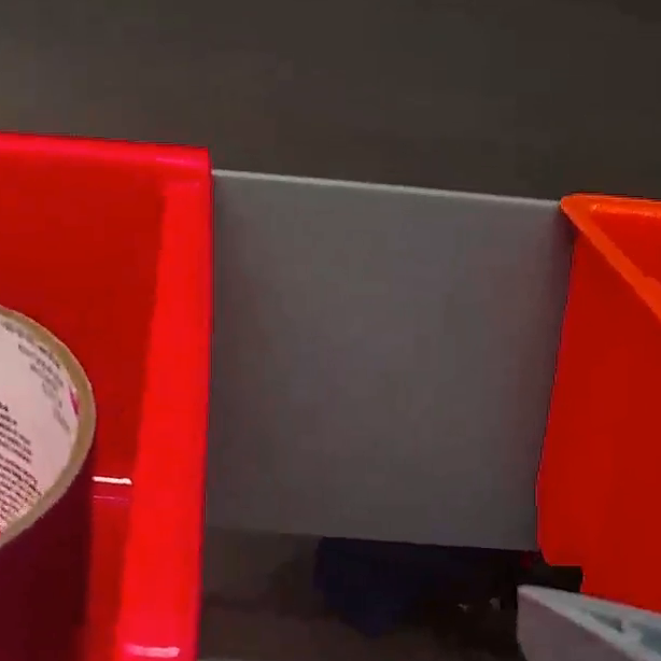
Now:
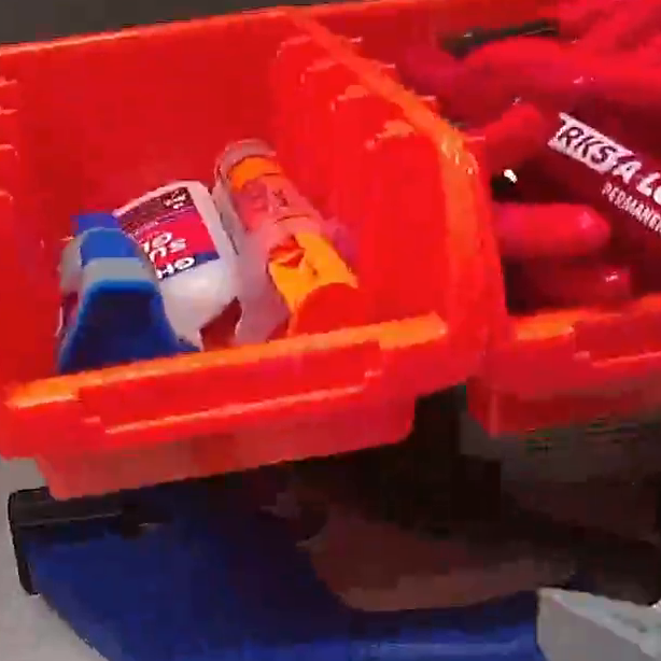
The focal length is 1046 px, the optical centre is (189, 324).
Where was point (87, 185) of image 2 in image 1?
hidden
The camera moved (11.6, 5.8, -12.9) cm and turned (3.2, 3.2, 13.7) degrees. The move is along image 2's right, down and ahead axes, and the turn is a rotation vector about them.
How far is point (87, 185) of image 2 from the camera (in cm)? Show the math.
Match in image 1: hidden, so can't triangulate
Depth ~ 34.2 cm
